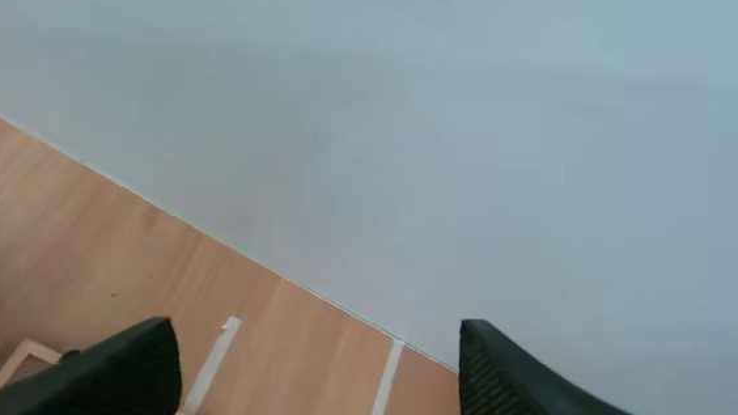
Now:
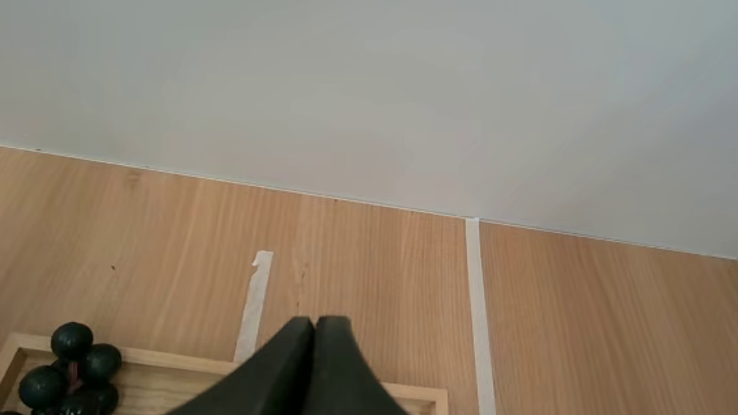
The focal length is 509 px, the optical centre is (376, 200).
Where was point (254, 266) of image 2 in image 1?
[223, 328]
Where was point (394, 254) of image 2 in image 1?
[331, 353]
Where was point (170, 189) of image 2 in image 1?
[179, 236]
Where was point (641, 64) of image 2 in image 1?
[556, 320]
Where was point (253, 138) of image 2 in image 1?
[262, 233]
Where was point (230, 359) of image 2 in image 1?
[183, 404]
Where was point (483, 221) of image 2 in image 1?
[406, 346]
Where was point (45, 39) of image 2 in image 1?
[138, 120]
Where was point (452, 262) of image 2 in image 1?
[371, 374]
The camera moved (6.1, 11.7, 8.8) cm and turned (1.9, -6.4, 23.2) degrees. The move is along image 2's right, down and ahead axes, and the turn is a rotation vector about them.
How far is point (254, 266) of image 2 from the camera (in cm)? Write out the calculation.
In image 1: (223, 328)
Lens distortion: small
Corrected for the turn = (223, 328) rotated by (-1.9, 6.4, -23.2) degrees = (345, 381)
Disparity in y = 381 − 266 = 115 px
Pixels from centre = 381 − 200 = 181 px
Depth = (focal length × move down − pixels from centre × move ahead) ÷ disparity = (509 × 11.7 − 181 × 8.8) ÷ 115 = (5955.3 − 1592.8) ÷ 115 = 4362.5 ÷ 115 = 37.9 cm
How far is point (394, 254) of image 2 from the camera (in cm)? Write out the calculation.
In image 1: (331, 353)
Lens distortion: small
Corrected for the turn = (331, 353) rotated by (-1.9, 6.4, -23.2) degrees = (454, 366)
Disparity in y = 366 − 254 = 112 px
Pixels from centre = 366 − 200 = 166 px
Depth = (focal length × move down − pixels from centre × move ahead) ÷ disparity = (509 × 11.7 − 166 × 8.8) ÷ 112 = (5955.3 − 1460.8) ÷ 112 = 4494.5 ÷ 112 = 40.1 cm
